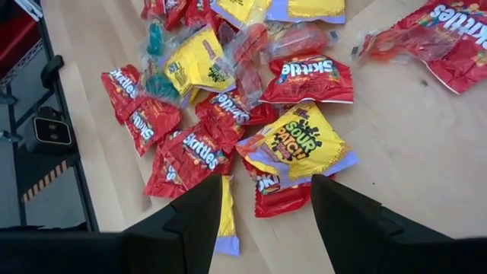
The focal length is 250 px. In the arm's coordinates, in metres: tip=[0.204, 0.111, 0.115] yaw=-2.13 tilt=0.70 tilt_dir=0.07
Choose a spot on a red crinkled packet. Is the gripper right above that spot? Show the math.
Red crinkled packet: pixel (313, 78)
Spot straight below the gripper: (318, 183)
Error right in the picture ~ 0.005 m (measured in the arm's xy plane; from this camera angle, the point appears left of the landing spot)
Error up in the picture ~ 0.093 m
Picture right, in the arm's axes = (cos(yaw), sin(yaw)) = (cos(-2.13), sin(-2.13)) = (-0.531, -0.848)
Picture up, in the arm's axes = (-sin(yaw), cos(yaw)) = (0.848, -0.531)
Move = error right * picture right + error up * picture up = 0.005 * (-0.531, -0.848) + 0.093 * (0.848, -0.531) = (0.076, -0.054) m
Target = tip + move = (0.204, 0.111) + (0.076, -0.054) = (0.280, 0.057) m
Length of the move = sqrt(0.076**2 + (-0.054)**2) = 0.093 m
Lined up (within 0.02 m)? 0.093 >= 0.02, so no
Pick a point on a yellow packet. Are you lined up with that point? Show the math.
Yellow packet: pixel (193, 69)
Spot straight below the gripper: (318, 183)
Error right in the picture ~ -0.122 m
Error up in the picture ~ 0.124 m
Picture right, in the arm's axes = (cos(yaw), sin(yaw)) = (cos(-2.13), sin(-2.13)) = (-0.531, -0.848)
Picture up, in the arm's axes = (-sin(yaw), cos(yaw)) = (0.848, -0.531)
Move = error right * picture right + error up * picture up = -0.122 * (-0.531, -0.848) + 0.124 * (0.848, -0.531) = (0.170, 0.038) m
Target = tip + move = (0.204, 0.111) + (0.170, 0.038) = (0.374, 0.149) m
Length of the move = sqrt(0.170**2 + 0.038**2) = 0.174 m
Lined up (within 0.02 m)? 0.174 >= 0.02, so no
